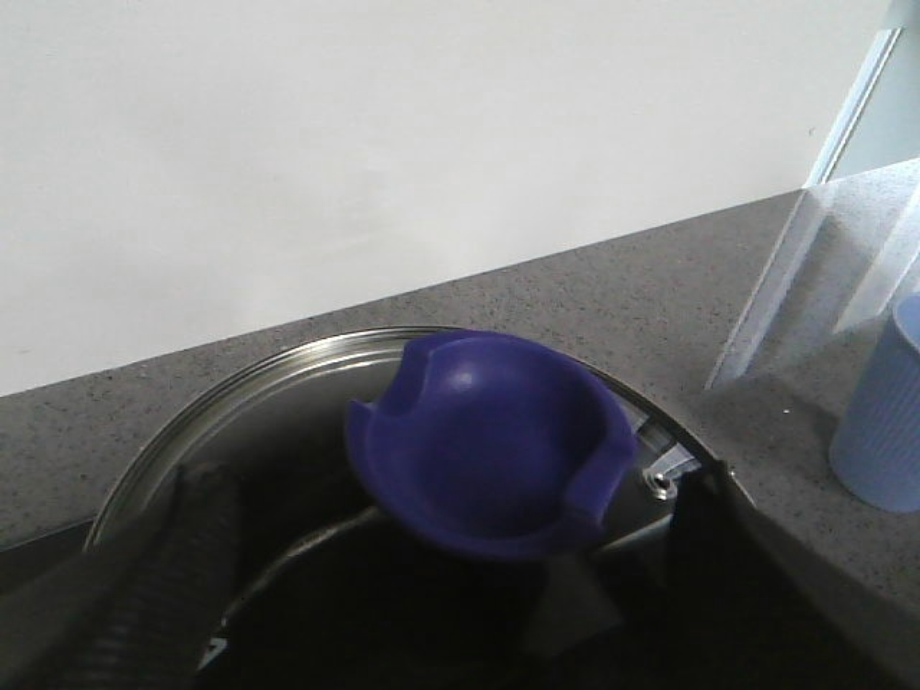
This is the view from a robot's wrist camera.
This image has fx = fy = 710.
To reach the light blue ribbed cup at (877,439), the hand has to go right.
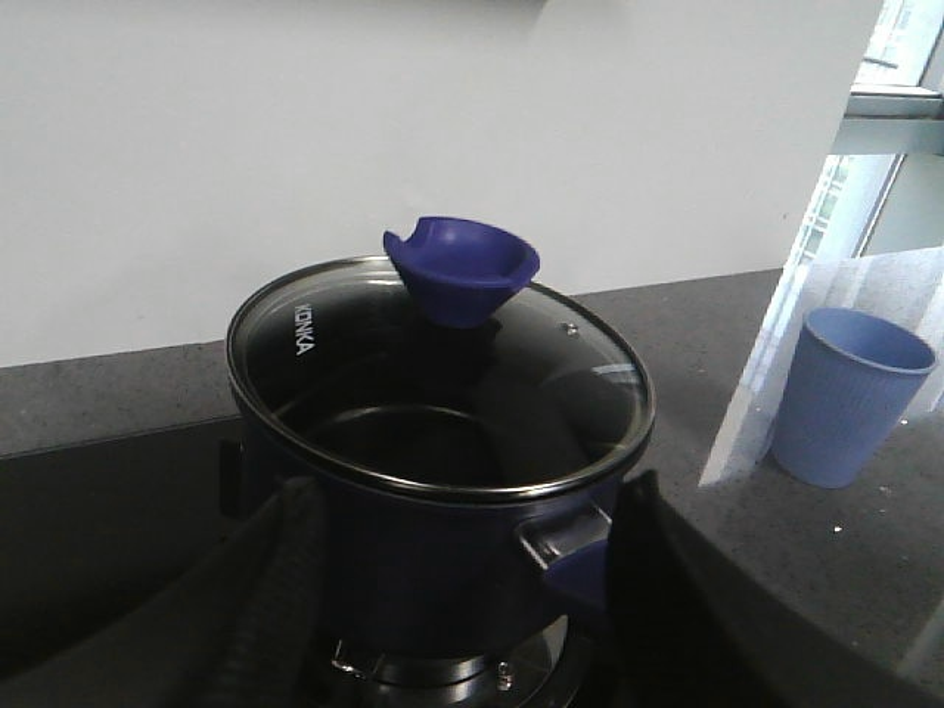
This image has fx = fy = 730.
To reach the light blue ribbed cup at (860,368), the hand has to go right.
